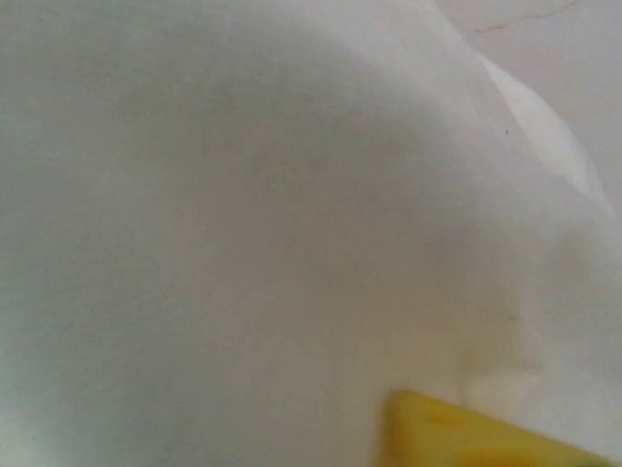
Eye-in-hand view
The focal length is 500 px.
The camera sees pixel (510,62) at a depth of ten inches.
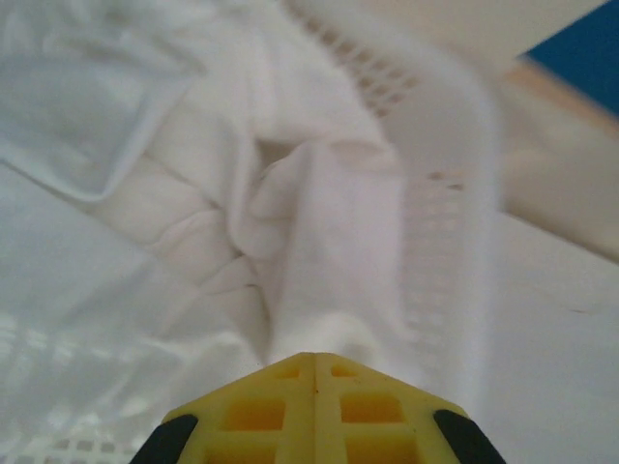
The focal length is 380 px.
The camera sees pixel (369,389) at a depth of three inches.
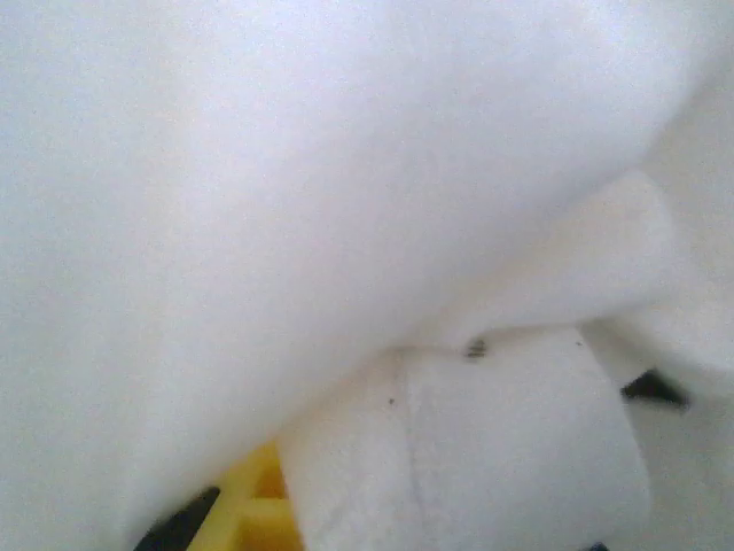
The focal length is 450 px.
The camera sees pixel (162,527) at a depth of two inches.
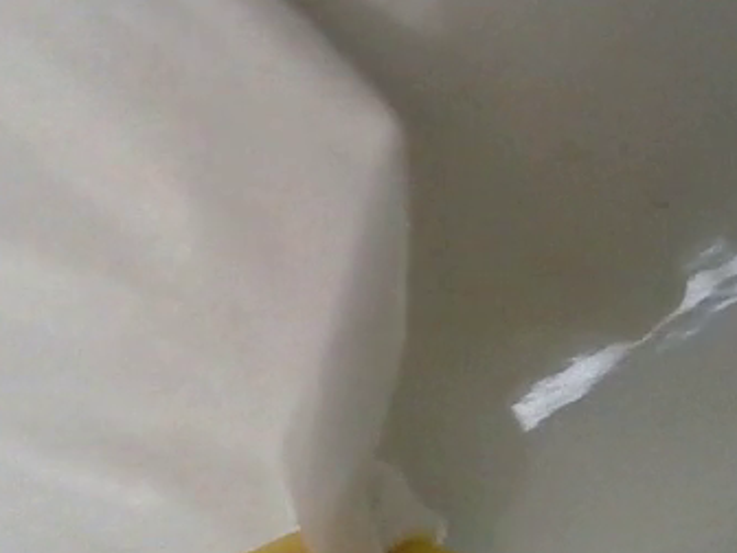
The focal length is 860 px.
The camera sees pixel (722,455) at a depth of four inches.
